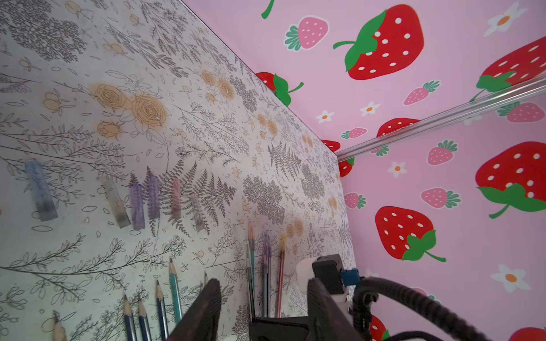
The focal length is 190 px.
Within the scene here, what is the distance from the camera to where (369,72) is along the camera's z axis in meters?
0.525

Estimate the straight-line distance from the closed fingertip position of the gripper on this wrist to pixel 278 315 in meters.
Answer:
0.277

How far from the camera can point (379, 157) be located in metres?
0.779

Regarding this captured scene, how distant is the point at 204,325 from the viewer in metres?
0.069

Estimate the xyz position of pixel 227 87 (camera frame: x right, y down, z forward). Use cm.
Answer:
(-7.8, -16.9, 38.4)

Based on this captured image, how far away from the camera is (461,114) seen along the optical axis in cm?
63.5

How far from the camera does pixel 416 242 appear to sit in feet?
2.079

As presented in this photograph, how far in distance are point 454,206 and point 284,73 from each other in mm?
649

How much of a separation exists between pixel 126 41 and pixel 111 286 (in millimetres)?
273

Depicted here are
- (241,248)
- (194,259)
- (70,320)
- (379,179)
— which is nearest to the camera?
(70,320)

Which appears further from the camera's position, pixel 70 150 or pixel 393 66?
pixel 393 66

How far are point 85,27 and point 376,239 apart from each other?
2.863 ft

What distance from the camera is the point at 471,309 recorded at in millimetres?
521

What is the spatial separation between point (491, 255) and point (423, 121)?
430mm

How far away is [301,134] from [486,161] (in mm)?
566

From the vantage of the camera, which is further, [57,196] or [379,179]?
[379,179]

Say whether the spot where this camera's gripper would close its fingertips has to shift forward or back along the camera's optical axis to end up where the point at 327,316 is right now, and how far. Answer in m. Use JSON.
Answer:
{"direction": "back", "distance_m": 0.028}

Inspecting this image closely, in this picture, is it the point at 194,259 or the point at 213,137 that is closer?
the point at 194,259

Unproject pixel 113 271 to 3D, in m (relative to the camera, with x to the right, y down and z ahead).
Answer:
(-0.143, 0.083, 0.178)

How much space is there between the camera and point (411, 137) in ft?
2.370

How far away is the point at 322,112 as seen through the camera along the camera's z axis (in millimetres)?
649

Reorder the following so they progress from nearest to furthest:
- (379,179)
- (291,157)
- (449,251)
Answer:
(291,157) < (449,251) < (379,179)

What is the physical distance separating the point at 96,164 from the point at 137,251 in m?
0.092

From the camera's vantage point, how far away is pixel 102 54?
0.728 feet

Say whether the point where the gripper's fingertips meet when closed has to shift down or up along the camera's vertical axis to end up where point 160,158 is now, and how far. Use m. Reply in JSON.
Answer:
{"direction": "up", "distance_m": 0.072}

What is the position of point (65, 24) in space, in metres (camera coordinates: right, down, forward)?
(-0.213, -0.153, 0.202)

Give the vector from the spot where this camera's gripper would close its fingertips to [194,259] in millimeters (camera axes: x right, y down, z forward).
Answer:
(-89, 46, 143)
